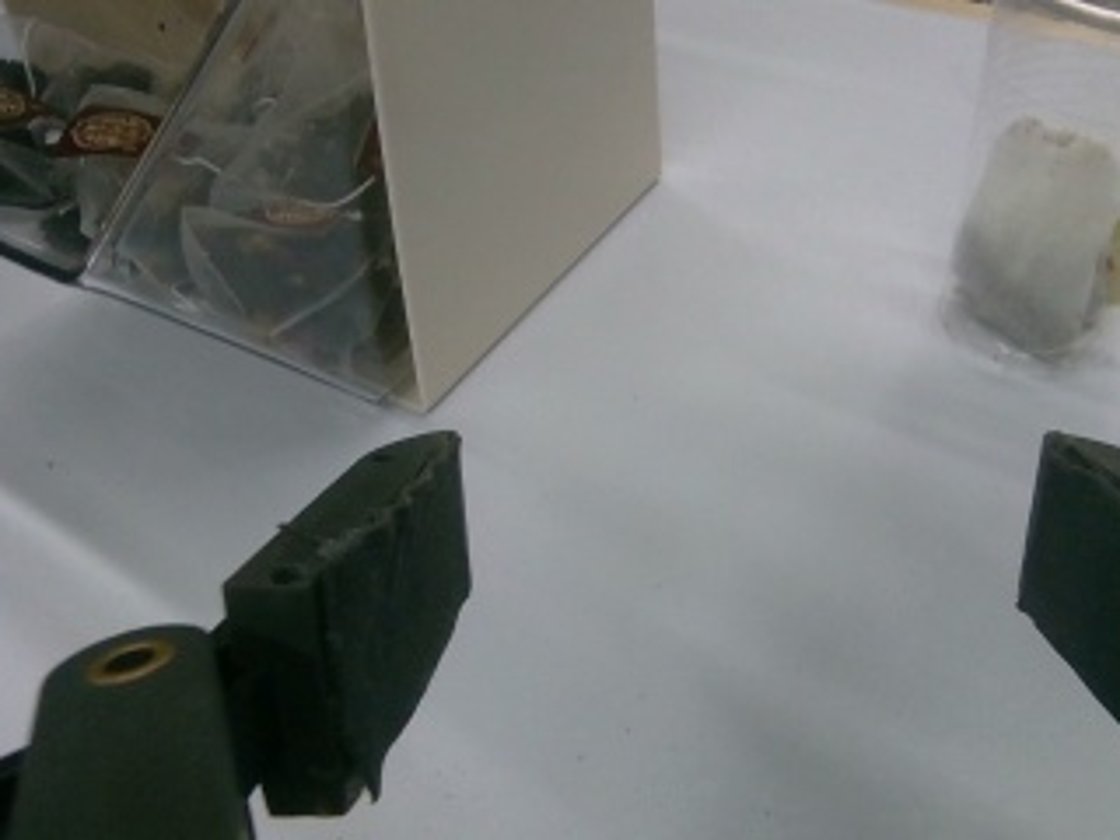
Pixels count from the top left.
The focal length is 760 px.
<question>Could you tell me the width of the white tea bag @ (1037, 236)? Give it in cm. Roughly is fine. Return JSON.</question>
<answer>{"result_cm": 3}</answer>
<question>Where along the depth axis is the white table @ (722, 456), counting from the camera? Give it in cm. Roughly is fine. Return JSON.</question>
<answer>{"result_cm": 19}</answer>
